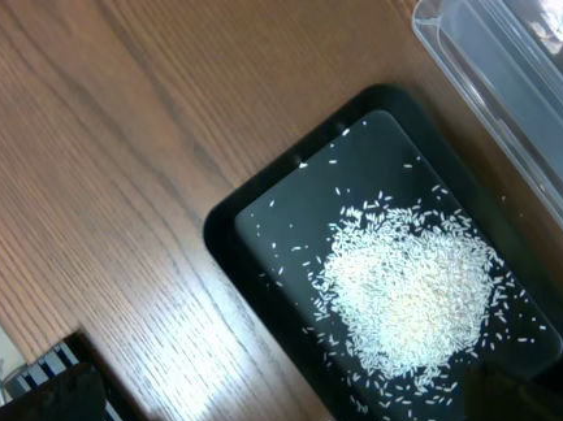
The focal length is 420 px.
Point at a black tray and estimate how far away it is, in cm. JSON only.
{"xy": [376, 150], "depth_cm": 34.2}
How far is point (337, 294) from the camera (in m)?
0.352
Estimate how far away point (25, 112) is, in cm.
38.1
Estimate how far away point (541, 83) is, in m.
0.321
